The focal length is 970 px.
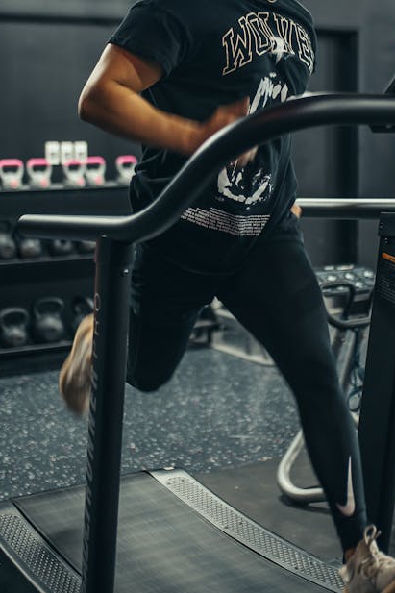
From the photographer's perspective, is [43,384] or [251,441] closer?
[251,441]

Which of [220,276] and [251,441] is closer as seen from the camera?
[220,276]

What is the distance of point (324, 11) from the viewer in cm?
710

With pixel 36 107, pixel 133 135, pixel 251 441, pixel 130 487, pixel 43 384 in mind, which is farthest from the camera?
pixel 36 107

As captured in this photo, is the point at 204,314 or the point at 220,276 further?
the point at 204,314

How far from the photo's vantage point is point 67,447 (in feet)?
13.3

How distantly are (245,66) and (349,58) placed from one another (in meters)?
5.64

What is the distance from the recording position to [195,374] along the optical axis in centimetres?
515

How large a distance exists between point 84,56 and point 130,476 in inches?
151

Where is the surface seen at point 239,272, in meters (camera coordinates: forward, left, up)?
(2.09, -0.09, 0.05)

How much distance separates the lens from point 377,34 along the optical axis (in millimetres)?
7399

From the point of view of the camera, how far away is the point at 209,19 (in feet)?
6.35

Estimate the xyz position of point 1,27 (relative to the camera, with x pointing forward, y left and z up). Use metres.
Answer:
(5.85, 1.19, 1.63)

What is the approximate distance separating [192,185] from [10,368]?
405 centimetres

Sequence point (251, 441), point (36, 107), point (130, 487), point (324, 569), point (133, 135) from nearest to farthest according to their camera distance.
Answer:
point (133, 135), point (324, 569), point (130, 487), point (251, 441), point (36, 107)

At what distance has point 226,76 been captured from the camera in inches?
78.2

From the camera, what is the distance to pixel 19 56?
19.5 ft

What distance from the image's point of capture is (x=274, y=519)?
10.5ft

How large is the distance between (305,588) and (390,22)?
6.03 meters

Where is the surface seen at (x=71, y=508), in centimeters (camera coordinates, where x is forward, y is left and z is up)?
(268, 33, -56)

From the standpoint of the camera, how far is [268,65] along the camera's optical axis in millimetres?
2020

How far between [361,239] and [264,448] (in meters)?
3.67

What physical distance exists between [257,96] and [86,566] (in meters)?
0.98
